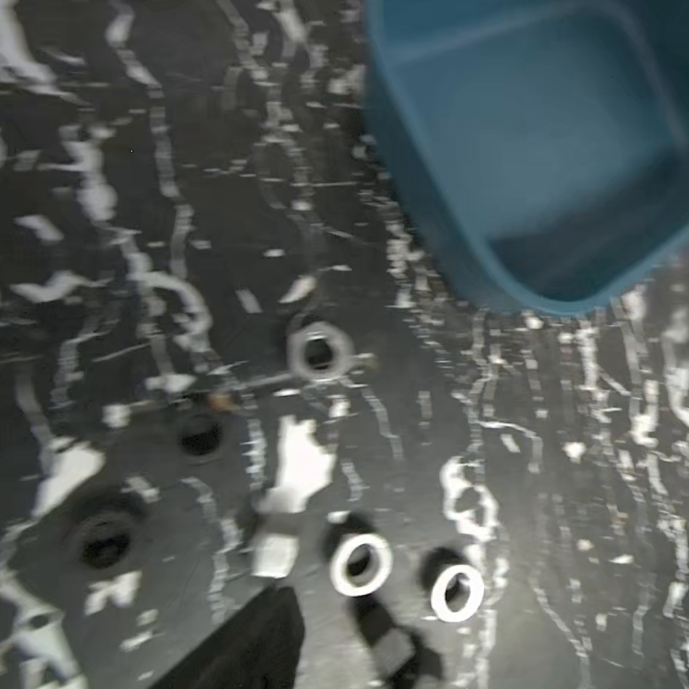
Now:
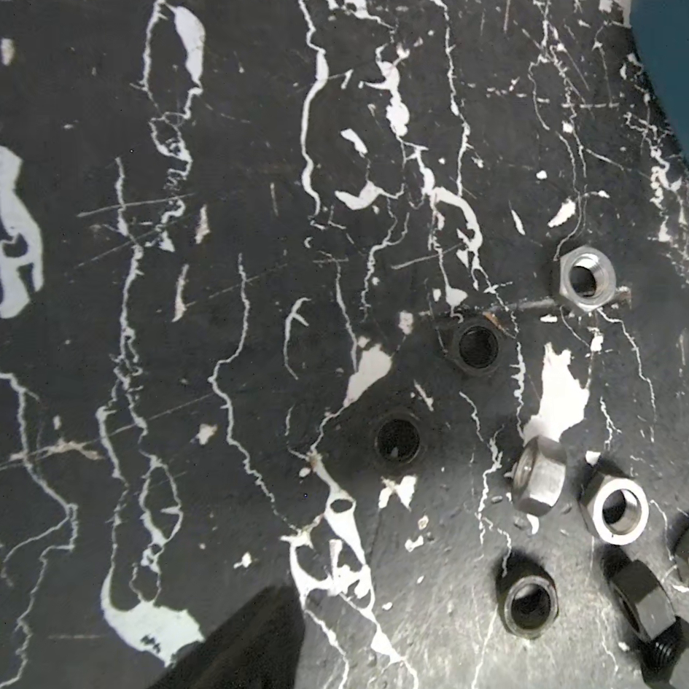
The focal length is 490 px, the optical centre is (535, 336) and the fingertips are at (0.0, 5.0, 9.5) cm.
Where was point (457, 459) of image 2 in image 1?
[187, 546]
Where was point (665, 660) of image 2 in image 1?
[409, 688]
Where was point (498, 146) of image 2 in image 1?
[225, 227]
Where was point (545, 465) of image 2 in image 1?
[271, 542]
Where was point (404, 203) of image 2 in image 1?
[108, 291]
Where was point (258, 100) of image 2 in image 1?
out of view
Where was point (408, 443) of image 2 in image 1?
[120, 542]
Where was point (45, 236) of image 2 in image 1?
out of view
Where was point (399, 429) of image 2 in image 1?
[106, 530]
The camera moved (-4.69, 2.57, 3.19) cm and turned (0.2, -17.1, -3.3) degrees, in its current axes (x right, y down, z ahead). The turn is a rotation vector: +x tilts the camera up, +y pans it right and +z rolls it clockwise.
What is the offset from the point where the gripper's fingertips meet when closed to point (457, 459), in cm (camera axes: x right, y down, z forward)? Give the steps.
Match in image 1: (187, 546)
Lens distortion: small
With the camera's turn undone = (187, 546) rotated by (-0.2, 17.1, 3.3) degrees = (363, 504)
Parallax in x = 363 - 457 = -94 px
Pixels from centre = 363 - 535 = -172 px
Depth = (focal length * move right - pixels from centre * move ahead) / parallax = (490 * (-4.69) - (-172) * 3.19) / (-94) = (-2298.1 - (-548.68)) / (-94) = -1749.42 / (-94) = 18.6 cm
Right of the camera: about -2.9 cm
Down from the camera: about 4.4 cm
Offset = (right, down, depth) - fingertips = (-2.9, 4.4, 18.6) - (0.0, 5.0, 9.5) = (-2.9, -0.6, 9.1) cm
Is that point where the fingertips would close? no
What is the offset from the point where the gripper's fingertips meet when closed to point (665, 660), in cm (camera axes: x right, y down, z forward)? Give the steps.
Match in image 1: (409, 688)
Lens distortion: small
With the camera's turn undone = (409, 688) rotated by (-0.2, 17.1, 3.3) degrees = (538, 674)
Parallax in x = 538 - 665 = -127 px
Pixels from centre = 538 - 535 = 3 px
Depth = (focal length * move right - pixels from centre * move ahead) / parallax = (490 * (-4.69) - 3 * 3.19) / (-127) = (-2298.1 - 9.57) / (-127) = -2307.67 / (-127) = 18.2 cm
Right of the camera: about 4.9 cm
Down from the camera: about 11.3 cm
Offset = (right, down, depth) - fingertips = (4.9, 11.3, 18.2) - (0.0, 5.0, 9.5) = (4.9, 6.3, 8.7) cm
Is that point where the fingertips would close? no
